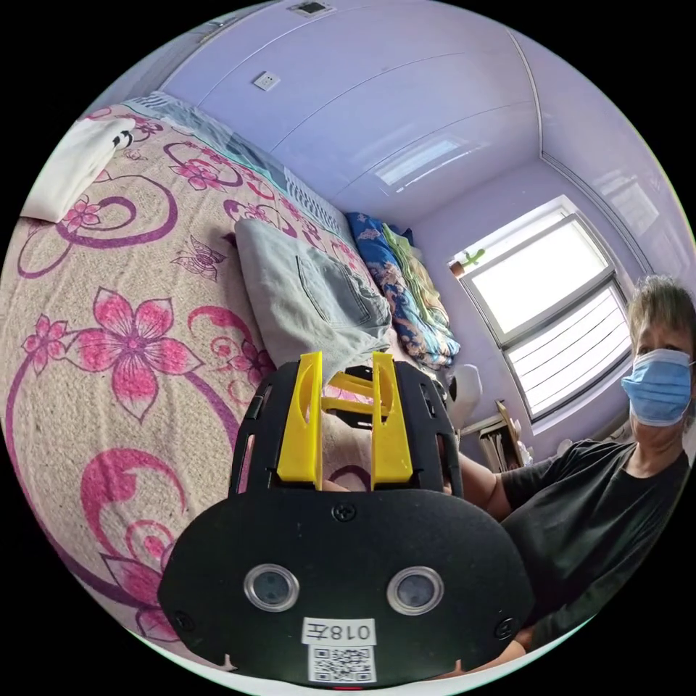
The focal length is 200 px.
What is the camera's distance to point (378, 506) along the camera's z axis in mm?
47

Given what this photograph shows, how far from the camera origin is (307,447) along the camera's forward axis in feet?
0.231

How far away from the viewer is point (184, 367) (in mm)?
192

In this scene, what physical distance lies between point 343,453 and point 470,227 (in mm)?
2245

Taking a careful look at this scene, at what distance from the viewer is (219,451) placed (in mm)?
179

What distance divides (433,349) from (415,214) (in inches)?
62.45

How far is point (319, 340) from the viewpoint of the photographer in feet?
1.090

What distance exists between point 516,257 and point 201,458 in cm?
237.2

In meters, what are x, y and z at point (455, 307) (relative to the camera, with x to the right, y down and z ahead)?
(0.937, -0.416, 1.646)

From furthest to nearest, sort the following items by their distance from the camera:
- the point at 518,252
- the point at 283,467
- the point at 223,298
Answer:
the point at 518,252
the point at 223,298
the point at 283,467

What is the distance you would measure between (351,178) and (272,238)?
1.518 metres

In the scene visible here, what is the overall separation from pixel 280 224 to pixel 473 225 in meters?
1.965

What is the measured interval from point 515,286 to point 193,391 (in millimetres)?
2191

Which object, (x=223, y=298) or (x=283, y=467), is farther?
(x=223, y=298)

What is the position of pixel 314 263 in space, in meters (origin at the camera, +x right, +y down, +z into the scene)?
(-0.093, -0.232, 0.489)

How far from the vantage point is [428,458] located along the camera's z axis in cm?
6.5

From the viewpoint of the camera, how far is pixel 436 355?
46.21 inches

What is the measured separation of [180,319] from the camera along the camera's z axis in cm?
21.0

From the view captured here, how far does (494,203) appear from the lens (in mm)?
1415

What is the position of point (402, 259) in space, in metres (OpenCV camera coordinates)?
(0.367, -0.667, 1.335)

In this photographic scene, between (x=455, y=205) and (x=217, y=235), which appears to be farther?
(x=455, y=205)

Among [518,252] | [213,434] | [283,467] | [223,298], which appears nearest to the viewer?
[283,467]

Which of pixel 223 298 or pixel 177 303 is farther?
pixel 223 298
